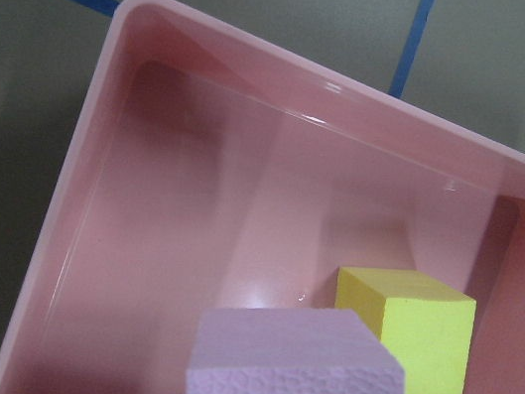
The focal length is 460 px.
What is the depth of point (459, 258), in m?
0.345
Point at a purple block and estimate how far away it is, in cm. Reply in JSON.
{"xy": [256, 355], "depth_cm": 12.2}
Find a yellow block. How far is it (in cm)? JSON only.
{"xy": [419, 318], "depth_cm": 26.9}
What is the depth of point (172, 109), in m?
0.282
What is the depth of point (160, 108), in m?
0.280
